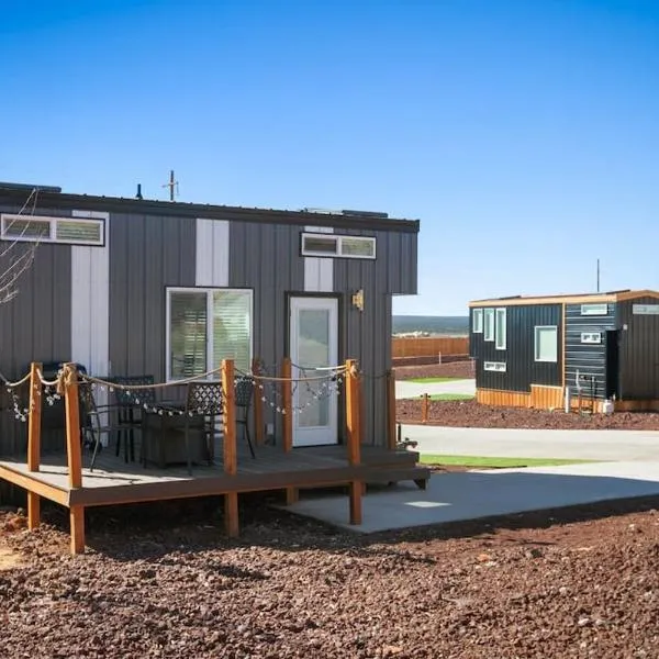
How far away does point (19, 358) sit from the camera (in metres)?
9.38

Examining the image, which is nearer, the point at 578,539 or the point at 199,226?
the point at 578,539

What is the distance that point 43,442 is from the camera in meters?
9.53

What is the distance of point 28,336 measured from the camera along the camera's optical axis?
9.44 metres

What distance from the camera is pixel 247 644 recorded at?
16.7 feet

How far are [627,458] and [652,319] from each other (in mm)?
7964

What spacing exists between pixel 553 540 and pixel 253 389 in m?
3.40

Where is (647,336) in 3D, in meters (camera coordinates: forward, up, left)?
(21.09, -0.15, -6.79)

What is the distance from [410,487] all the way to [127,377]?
3.37 metres

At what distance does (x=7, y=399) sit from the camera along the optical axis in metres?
9.30

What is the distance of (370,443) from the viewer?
37.0 feet

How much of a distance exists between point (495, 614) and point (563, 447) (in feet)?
33.9

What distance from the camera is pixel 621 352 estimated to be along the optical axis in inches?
816

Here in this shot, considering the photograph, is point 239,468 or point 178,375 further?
point 178,375

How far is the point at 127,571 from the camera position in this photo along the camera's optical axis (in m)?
6.73

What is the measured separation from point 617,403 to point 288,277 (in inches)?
484

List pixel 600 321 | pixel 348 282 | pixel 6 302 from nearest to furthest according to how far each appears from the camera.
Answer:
pixel 6 302 < pixel 348 282 < pixel 600 321

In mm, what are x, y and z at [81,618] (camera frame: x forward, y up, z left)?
(5418, -1587, 1358)

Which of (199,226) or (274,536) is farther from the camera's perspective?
(199,226)

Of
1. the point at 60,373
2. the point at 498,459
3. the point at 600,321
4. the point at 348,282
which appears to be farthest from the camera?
the point at 600,321

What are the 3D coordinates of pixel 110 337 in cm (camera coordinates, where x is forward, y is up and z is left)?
(984, -8, 218)

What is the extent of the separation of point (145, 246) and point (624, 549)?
18.1 ft

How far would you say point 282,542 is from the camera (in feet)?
26.1
